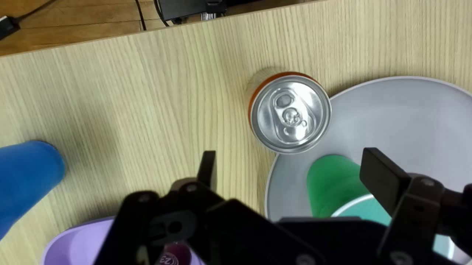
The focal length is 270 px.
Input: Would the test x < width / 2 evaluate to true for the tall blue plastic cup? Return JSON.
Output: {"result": "yes"}
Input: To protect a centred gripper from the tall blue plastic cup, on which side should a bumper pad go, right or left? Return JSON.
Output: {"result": "left"}
